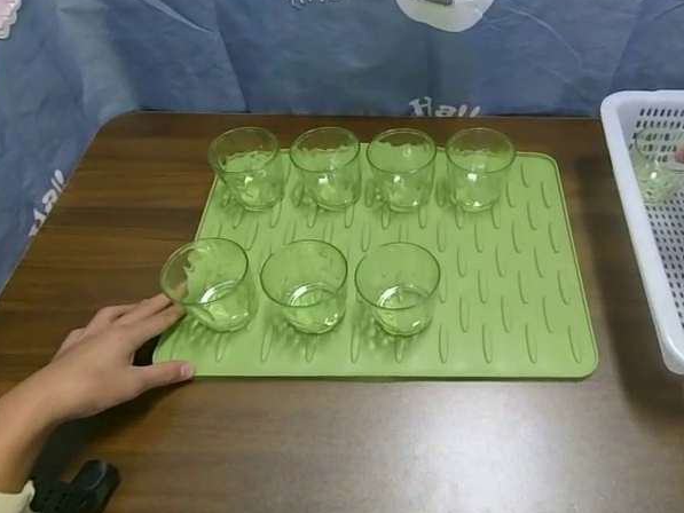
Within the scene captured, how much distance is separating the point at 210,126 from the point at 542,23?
44.7cm

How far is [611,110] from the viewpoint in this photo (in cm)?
53.1

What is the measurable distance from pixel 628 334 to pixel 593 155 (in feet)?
0.862

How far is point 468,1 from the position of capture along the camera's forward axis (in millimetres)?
538

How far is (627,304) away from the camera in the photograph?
519mm

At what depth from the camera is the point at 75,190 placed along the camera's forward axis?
2.286ft

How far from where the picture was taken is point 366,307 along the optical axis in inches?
21.32

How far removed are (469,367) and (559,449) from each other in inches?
4.04

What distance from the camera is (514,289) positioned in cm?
54.2

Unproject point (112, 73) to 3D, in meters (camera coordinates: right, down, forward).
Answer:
(-0.282, -0.255, 0.717)

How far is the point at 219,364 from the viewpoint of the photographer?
0.533m

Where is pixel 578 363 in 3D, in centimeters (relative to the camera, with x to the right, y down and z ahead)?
(21.4, 10.8, 49.1)

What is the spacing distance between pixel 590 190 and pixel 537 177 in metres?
0.063

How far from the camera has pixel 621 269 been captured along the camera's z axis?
0.539 m

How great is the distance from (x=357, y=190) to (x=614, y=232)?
0.287 m

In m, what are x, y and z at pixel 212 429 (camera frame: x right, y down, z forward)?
(-0.104, 0.158, 0.508)

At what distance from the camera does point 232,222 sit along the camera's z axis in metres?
0.630
